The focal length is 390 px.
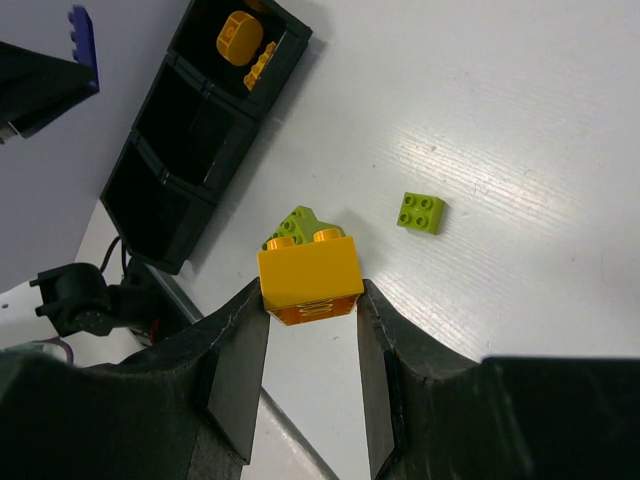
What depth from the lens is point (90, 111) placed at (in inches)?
27.05

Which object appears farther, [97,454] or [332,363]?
[332,363]

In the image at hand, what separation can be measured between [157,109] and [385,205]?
14.87 inches

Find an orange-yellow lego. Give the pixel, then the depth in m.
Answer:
[308,275], 0.124 m

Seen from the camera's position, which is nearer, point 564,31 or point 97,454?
point 97,454

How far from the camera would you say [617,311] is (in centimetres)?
26.6

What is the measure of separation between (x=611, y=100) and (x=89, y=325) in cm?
59.5

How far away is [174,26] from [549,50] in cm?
65.4

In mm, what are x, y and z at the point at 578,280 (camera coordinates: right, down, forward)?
(182, 31, 282)

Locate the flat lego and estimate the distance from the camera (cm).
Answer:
(420, 212), 34.5 cm

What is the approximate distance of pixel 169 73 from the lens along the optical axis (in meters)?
0.54

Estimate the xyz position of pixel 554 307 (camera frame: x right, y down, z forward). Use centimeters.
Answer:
(16.9, 5.2, 28.9)

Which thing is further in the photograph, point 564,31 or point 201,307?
point 201,307

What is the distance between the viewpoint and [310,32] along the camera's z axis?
44.4cm

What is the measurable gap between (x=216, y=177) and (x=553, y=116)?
14.65 inches

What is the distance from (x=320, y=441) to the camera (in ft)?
1.30

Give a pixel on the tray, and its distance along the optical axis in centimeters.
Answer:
(165, 165), 49.7 centimeters

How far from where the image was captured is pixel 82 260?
774 millimetres

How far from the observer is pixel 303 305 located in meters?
0.13

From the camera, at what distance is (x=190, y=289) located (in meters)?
0.56
